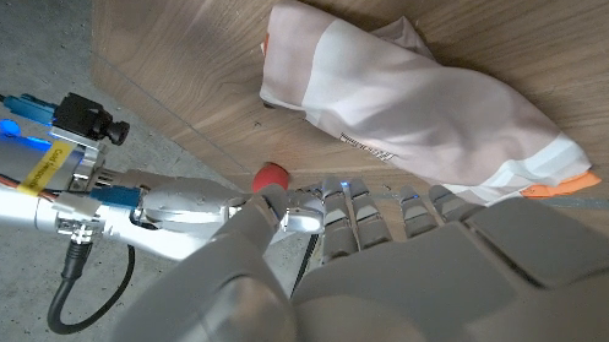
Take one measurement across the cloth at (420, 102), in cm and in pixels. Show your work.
Physical size ≈ 29.8 cm
Opposite edges: (268, 29), (575, 176)
Size in pixels = sqrt((575 - 268)^2 + (176 - 29)^2) = 340 px
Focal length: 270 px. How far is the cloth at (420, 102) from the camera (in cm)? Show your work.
Distance = focal length * physical size / size in pixels = 270 * 29.8 / 340 = 23.7 cm
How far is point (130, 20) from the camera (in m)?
0.396
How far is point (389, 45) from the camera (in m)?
0.226
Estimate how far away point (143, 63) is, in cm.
49.1
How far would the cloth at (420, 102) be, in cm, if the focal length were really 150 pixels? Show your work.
Distance = focal length * physical size / size in pixels = 150 * 29.8 / 340 = 13.1 cm
